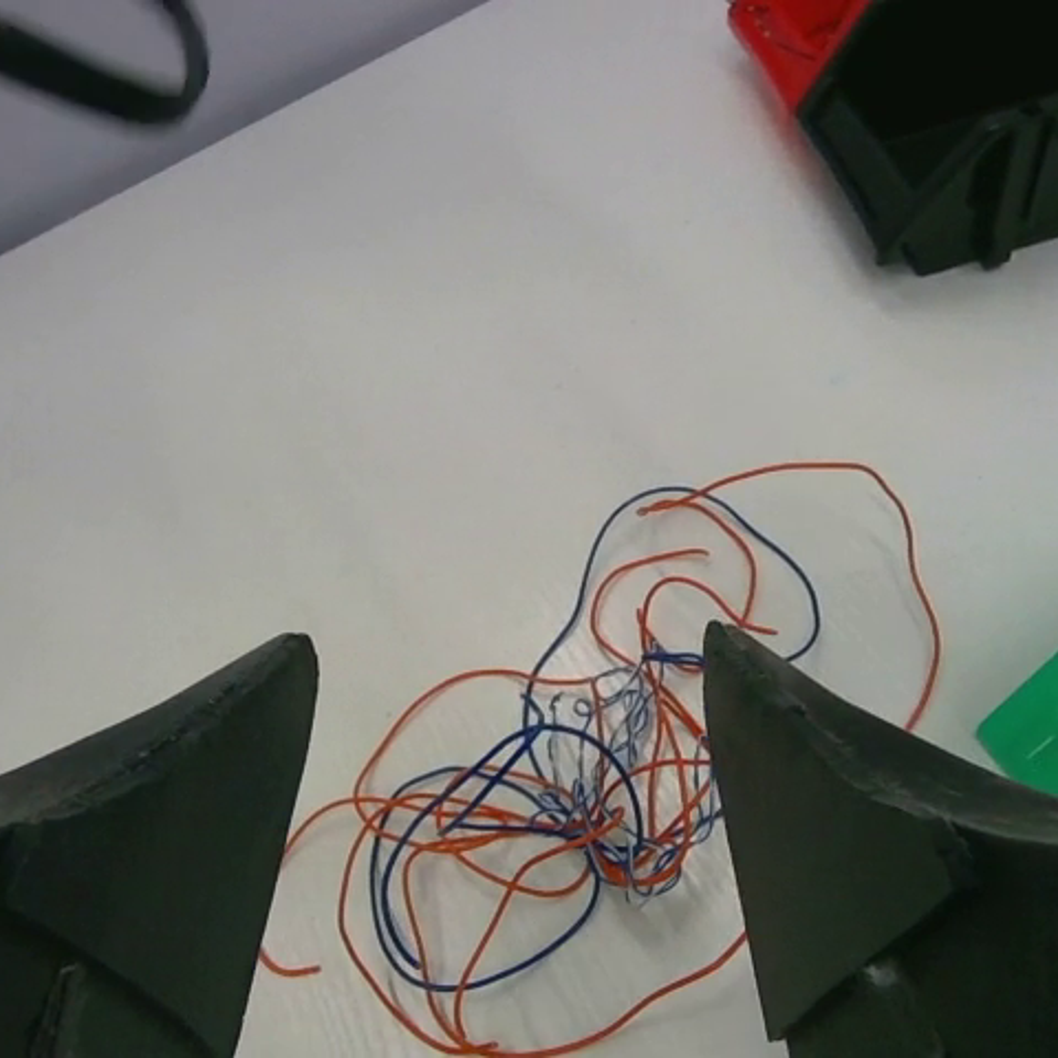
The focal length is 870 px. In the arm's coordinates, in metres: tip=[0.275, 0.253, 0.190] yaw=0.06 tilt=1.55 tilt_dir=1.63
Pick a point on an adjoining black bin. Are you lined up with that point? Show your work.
Adjoining black bin: at (986, 131)
Spot straight below the gripper: (631, 915)
Offset right in the picture ≈ 0.169 m
Offset up in the picture ≈ 0.249 m
Picture right, in the arm's axes = (cos(yaw), sin(yaw)) = (cos(0.06), sin(0.06)) = (0.998, 0.060)
Picture up, in the arm's axes = (-sin(yaw), cos(yaw)) = (-0.060, 0.998)
Move = offset right · picture right + offset up · picture up = 0.169 · (0.998, 0.060) + 0.249 · (-0.060, 0.998) = (0.154, 0.259) m
New position = tip + move = (0.275, 0.253) + (0.154, 0.259) = (0.429, 0.512) m
Length of the move = √(0.154² + 0.259²) = 0.301 m
Lined up (within 0.02 m)? 0.301 ≥ 0.02, so no
